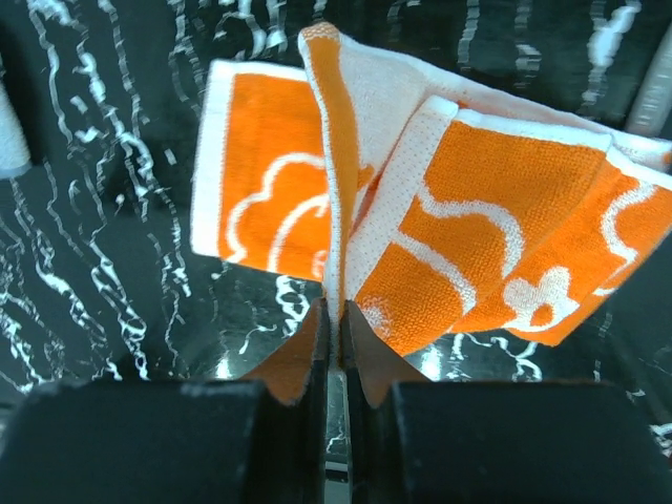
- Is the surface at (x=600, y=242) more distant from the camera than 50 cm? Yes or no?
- no
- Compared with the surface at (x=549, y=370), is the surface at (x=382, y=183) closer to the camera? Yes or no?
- yes
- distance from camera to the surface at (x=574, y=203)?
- 19.6 cm
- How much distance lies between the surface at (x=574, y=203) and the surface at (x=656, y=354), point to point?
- 16.8 cm
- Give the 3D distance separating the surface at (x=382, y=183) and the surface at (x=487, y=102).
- 7.6 cm
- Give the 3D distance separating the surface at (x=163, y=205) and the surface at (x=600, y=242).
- 28.3 cm
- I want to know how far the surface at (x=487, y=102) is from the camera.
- 21.8 cm
